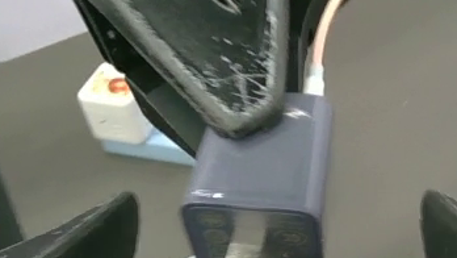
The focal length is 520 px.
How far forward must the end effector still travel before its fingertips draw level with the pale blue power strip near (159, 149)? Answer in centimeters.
Roughly 23.4 cm.
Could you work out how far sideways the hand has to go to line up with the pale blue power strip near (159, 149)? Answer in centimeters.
Left by 12.7 cm.
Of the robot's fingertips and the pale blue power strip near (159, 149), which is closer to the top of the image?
The pale blue power strip near (159, 149).
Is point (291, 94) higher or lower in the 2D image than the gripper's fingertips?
Higher.
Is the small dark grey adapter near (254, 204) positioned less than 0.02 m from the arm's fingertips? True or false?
False.
